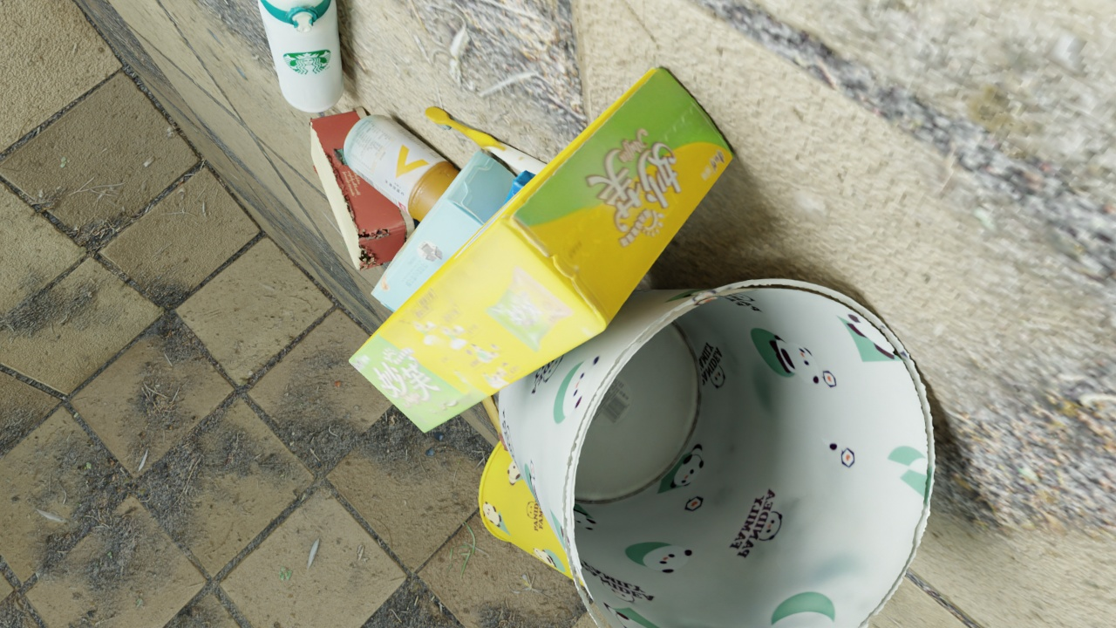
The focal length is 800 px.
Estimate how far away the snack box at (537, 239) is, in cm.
46.5
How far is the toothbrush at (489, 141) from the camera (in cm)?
67.7
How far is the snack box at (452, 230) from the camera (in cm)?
73.5
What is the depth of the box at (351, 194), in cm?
90.4
